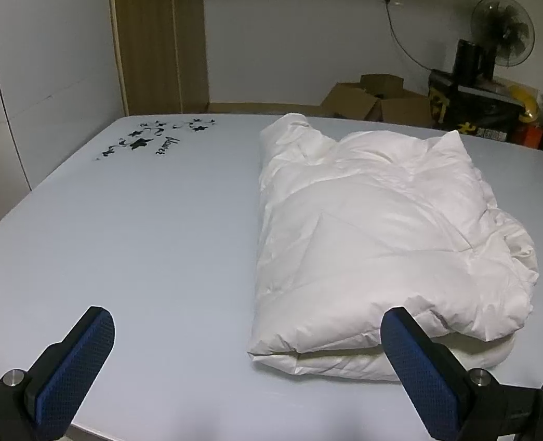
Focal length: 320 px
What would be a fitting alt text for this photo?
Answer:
A puffy white garment lies folded on a pale table in front of a robot gripper.
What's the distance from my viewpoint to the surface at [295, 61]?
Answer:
approximately 1833 millimetres
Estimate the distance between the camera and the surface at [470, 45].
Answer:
approximately 1361 millimetres
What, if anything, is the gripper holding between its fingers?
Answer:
Nothing, it is open and empty
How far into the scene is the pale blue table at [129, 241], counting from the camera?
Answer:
approximately 386 millimetres
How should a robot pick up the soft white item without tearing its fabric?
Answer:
Pinch a fold and lift gently
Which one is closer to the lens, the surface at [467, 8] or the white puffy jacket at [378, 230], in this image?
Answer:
the white puffy jacket at [378, 230]
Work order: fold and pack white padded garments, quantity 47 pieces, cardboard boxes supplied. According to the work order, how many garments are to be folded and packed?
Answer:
The work order calls for 47 pieces.
